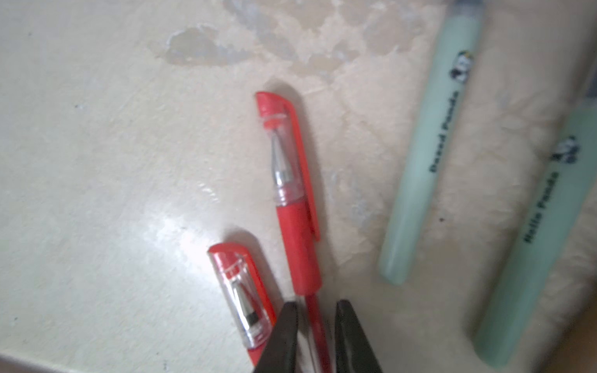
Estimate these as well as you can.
- Estimate how far point (x=508, y=65) lies from the red pen at (x=298, y=239) in the physical scene.
- Roughly 8.8 centimeters
- Estimate how far point (x=192, y=260) lies from point (x=198, y=143) in the physical scene.
- Roughly 4.3 centimeters
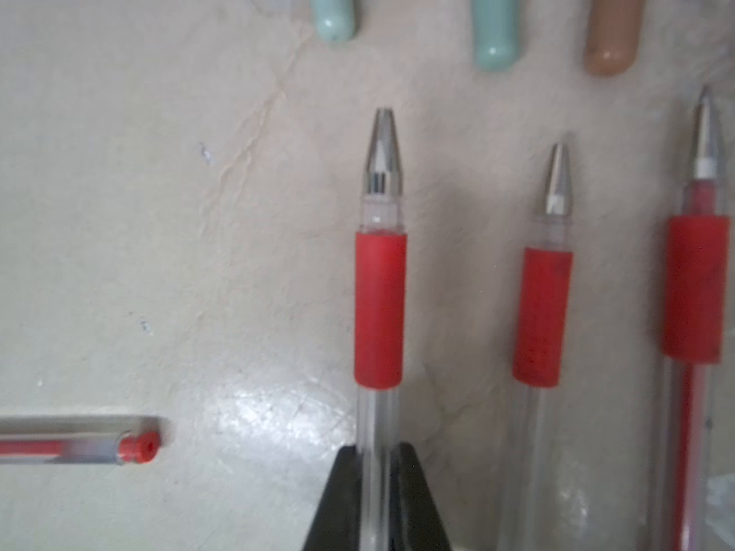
- Estimate how far point (x=169, y=548) lies from the uncapped red pen at (x=380, y=307) in the physical scene.
- Roughly 11.2 centimeters
- Estimate how far point (x=256, y=96) lies from point (x=203, y=464) in the physical scene.
- Roughly 10.4 centimeters
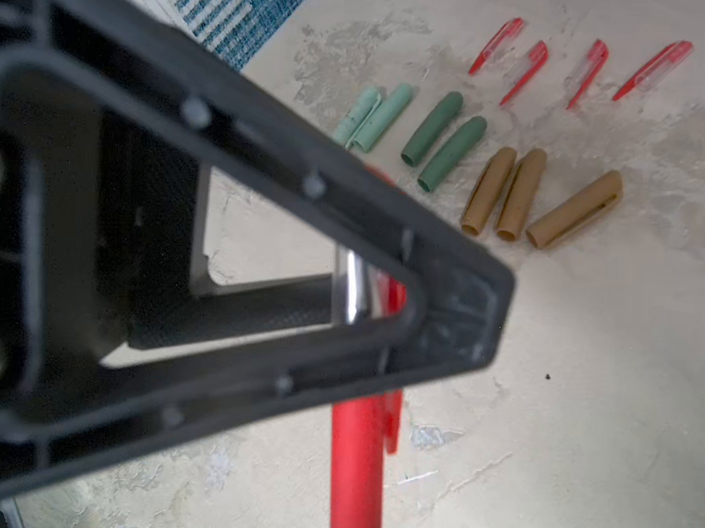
- Estimate how far point (x=629, y=374) lies from point (x=338, y=34) in the physical scene.
- Roughly 35.9 centimeters
- Estimate how far point (x=406, y=32) lies from point (x=173, y=517) in the physical scene.
- Roughly 38.7 centimeters
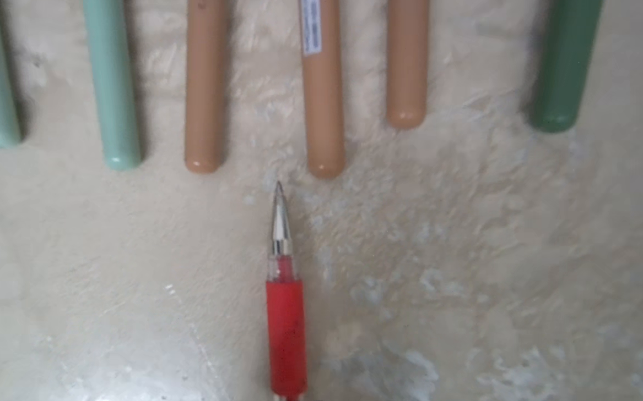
- Estimate how far point (x=433, y=150) lies from the uncapped red pen at (x=286, y=329) in the physical scene.
- Roughly 6.2 centimeters
- Estimate how far point (x=100, y=160) lies from point (x=619, y=373) in the physical scene.
- Roughly 15.8 centimeters
